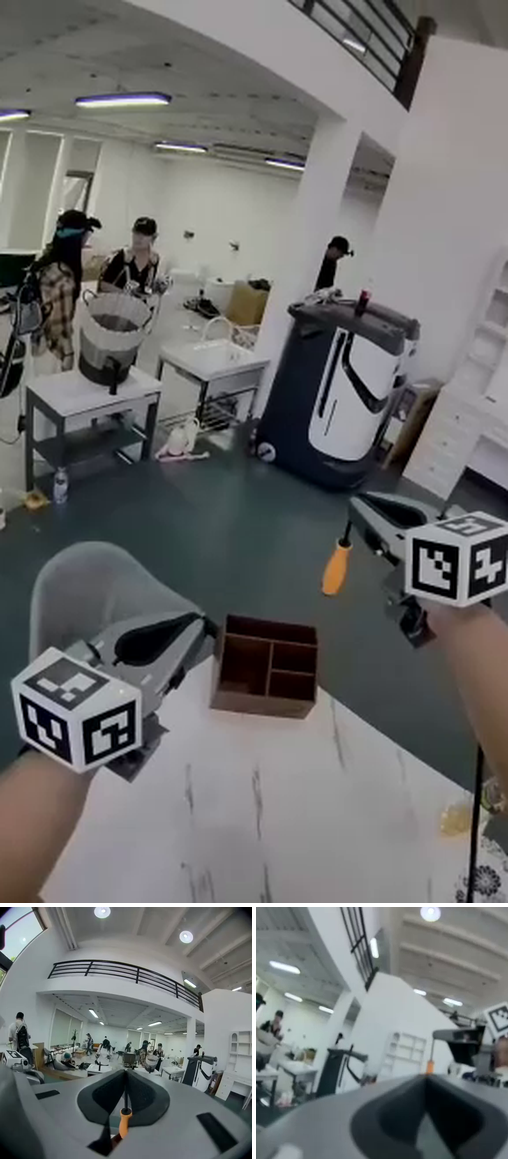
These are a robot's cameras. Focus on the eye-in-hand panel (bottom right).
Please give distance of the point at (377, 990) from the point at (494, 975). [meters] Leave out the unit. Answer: 5.789
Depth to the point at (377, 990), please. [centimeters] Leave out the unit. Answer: 398.8
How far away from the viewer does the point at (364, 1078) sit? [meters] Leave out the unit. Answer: 3.050
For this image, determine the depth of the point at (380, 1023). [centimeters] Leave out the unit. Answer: 374.2
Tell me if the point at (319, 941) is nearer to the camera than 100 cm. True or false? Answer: false
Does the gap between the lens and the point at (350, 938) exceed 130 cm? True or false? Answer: true
